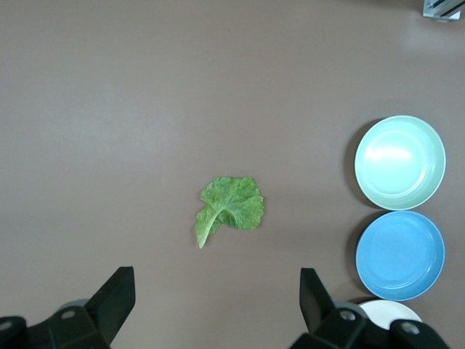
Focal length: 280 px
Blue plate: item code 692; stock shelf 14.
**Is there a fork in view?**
No, there's no fork.

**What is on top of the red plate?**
No plate is red, and the blue one is empty.

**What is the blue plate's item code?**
692

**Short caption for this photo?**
Leaf and plates on a plain surface

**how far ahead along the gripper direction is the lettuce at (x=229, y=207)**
roughly 41.4 cm

